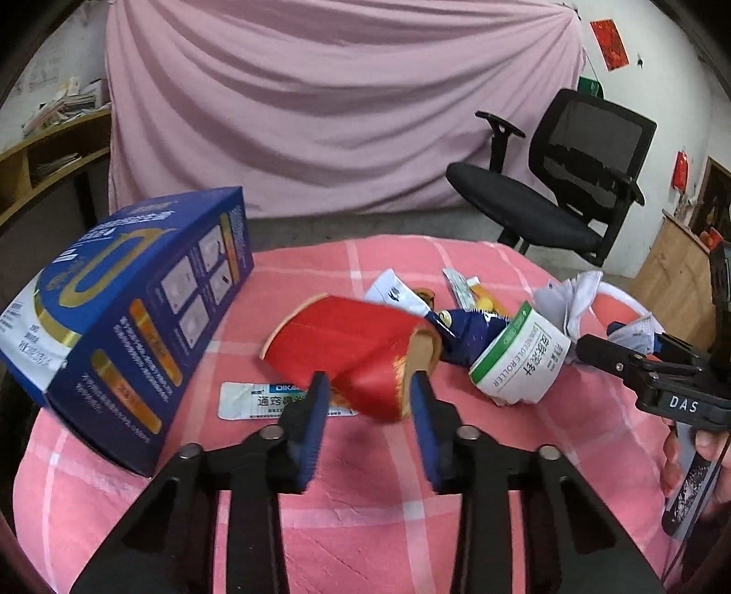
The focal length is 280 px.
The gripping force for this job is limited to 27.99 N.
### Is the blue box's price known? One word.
Unknown

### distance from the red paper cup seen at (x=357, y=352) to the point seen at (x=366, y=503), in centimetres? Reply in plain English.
Going straight from the red paper cup seen at (x=357, y=352) to the point seen at (x=366, y=503) covers 7.1 centimeters.

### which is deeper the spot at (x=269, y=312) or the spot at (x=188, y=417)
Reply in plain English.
Between the spot at (x=269, y=312) and the spot at (x=188, y=417), the more distant from the lens is the spot at (x=269, y=312).

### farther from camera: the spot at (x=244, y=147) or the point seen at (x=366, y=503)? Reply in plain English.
Of the spot at (x=244, y=147) and the point seen at (x=366, y=503), the more remote from the camera is the spot at (x=244, y=147).

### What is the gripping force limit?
27.99 N

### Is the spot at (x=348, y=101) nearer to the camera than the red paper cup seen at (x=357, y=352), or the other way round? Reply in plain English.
Of the spot at (x=348, y=101) and the red paper cup seen at (x=357, y=352), the one nearer the lens is the red paper cup seen at (x=357, y=352).

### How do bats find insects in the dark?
Many bats use echolocation, making high-pitched calls and listening for the echoes.

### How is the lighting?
Fairly even indoor light

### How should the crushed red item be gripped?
Close the jaws gently around its sides so it isn't crushed further.

